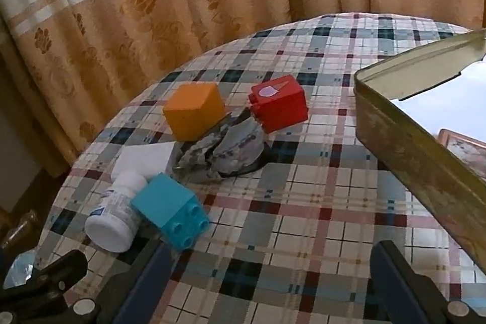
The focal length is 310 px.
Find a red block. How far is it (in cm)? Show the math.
Pixel: (278, 103)
Edges: (270, 79), (286, 127)
Span in pixels = sqrt((286 - 270)**2 + (127 - 79)**2) = 51 px
Actual span ~ 4.4 cm
Depth = focal length * actual span / span in pixels = 310 * 4.4 / 51 = 26.7 cm
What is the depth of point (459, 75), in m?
0.265
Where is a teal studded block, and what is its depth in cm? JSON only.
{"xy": [170, 211], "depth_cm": 18.1}
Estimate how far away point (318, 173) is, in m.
0.223
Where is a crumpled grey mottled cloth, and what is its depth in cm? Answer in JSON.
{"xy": [226, 148], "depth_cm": 21.2}
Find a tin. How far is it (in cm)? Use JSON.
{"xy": [442, 176], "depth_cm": 15.2}
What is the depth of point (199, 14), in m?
0.497
